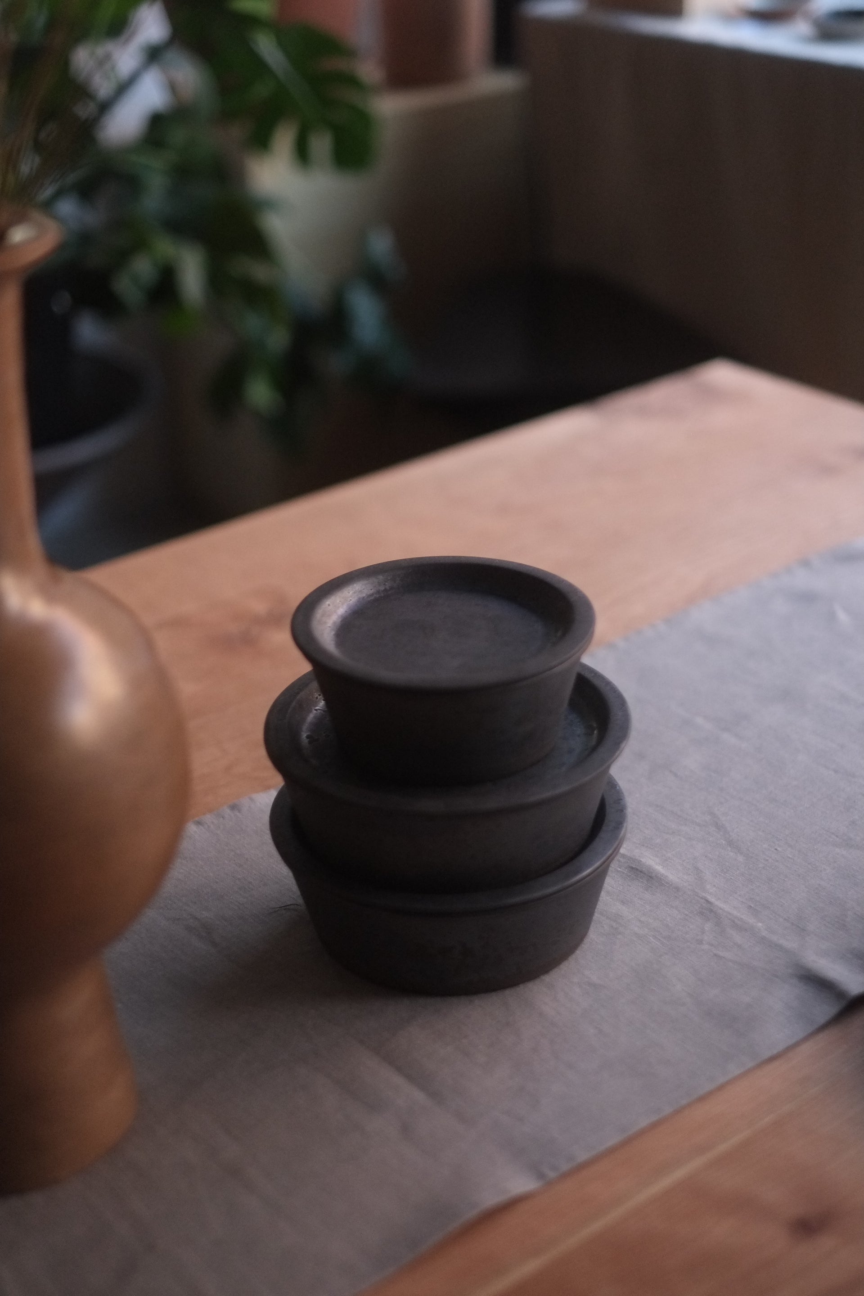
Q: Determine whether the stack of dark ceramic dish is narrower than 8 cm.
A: No.
